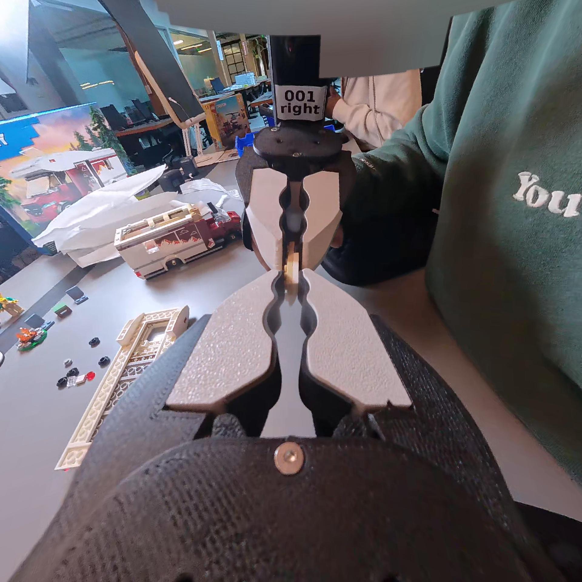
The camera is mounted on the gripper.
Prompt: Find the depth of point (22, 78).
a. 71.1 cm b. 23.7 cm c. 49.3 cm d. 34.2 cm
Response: c.

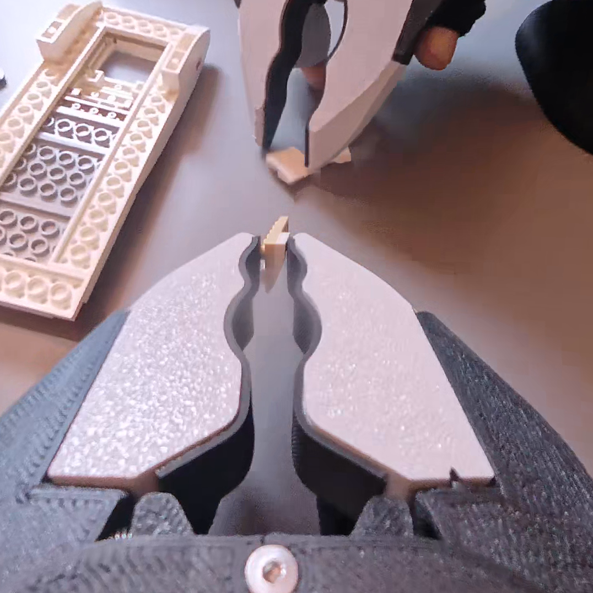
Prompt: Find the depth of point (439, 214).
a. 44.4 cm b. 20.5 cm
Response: b.

